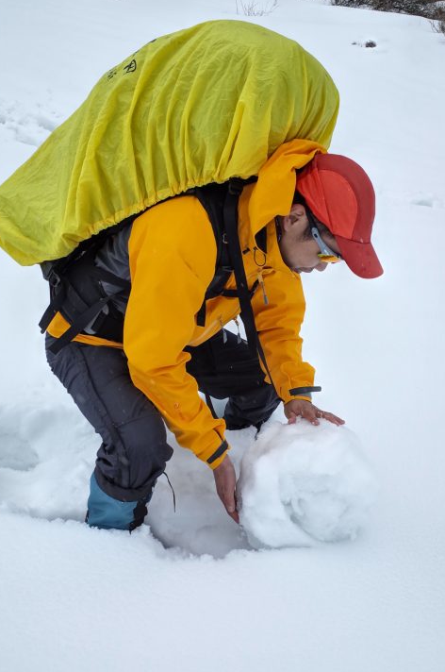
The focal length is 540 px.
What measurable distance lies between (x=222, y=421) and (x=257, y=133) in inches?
27.3

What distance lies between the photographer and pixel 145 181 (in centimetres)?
115

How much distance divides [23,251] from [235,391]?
78cm

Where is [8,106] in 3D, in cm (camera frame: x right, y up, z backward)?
(-132, 141, -354)

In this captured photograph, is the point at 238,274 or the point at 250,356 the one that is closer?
the point at 238,274

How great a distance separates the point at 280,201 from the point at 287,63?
10.2 inches

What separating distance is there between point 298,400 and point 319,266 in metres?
0.47

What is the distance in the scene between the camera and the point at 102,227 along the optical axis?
120 cm

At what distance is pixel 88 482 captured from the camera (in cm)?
156

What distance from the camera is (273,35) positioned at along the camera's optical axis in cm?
116

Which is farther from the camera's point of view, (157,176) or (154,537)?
(154,537)

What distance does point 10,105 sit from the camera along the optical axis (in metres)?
3.56

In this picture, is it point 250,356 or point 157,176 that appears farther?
point 250,356

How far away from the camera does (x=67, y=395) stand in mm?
1766

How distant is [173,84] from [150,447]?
82 cm

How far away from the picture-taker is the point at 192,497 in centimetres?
160

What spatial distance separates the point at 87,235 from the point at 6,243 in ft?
0.95

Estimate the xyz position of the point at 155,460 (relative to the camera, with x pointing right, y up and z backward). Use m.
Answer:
(-0.17, -0.32, -1.36)

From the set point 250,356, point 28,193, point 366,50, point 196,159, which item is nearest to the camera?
point 196,159

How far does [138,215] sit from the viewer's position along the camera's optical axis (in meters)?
1.20

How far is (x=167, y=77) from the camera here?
1.15m

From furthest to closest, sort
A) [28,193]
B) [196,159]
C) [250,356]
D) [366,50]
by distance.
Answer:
[366,50], [250,356], [28,193], [196,159]

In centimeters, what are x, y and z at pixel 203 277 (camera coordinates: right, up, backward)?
(-4, 12, -119)
